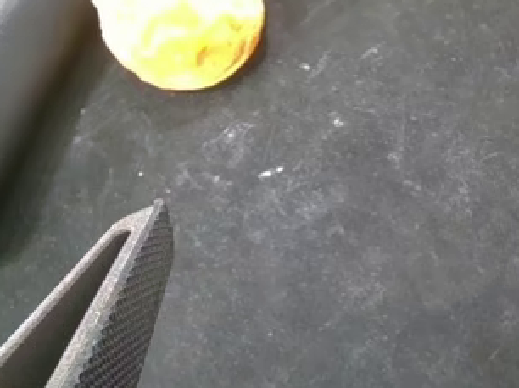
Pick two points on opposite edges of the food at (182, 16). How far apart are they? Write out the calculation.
Real span ≈ 7.1 cm
Opposite edges: (100, 16), (263, 16)
Span in pixels = 263 - 100 = 163 px
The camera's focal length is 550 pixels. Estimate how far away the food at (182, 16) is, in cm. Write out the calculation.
Depth = focal length * real span / span in pixels = 550 * 7.1 / 163 = 24.0 cm
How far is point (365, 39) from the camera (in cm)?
25.3
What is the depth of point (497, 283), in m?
0.20
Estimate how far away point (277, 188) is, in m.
0.24
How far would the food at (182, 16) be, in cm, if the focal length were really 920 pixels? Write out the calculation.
Depth = focal length * real span / span in pixels = 920 * 7.1 / 163 = 40.1 cm
